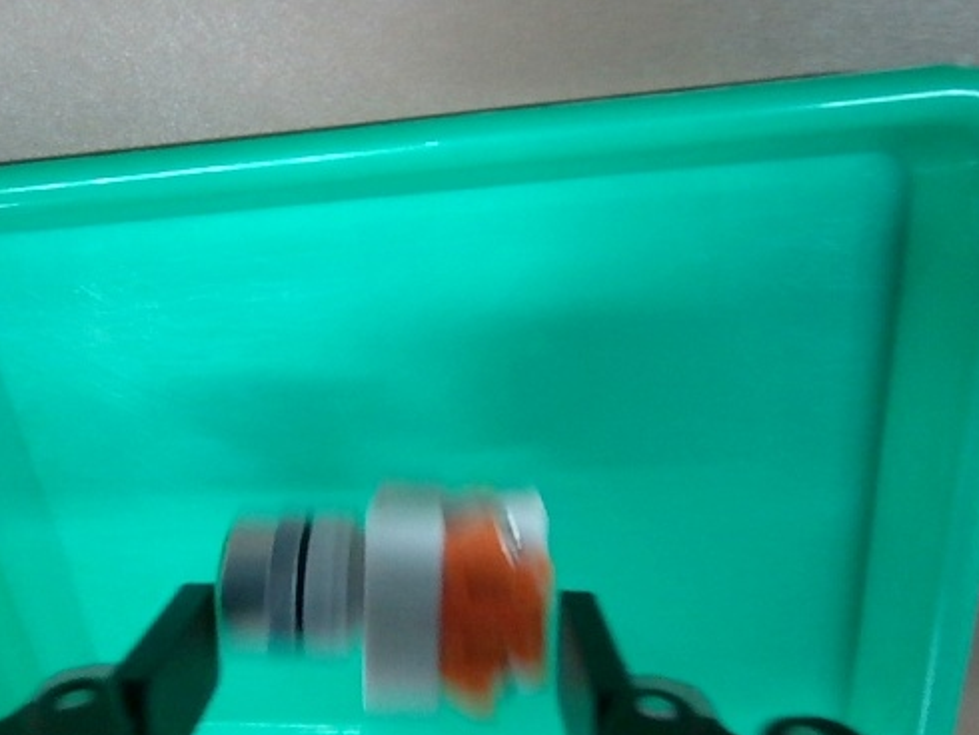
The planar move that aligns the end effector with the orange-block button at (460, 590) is 1.5 cm right and 2.2 cm up.
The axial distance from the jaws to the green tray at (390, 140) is 2.9 cm.
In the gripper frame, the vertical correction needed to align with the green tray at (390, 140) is 11.2 cm up.
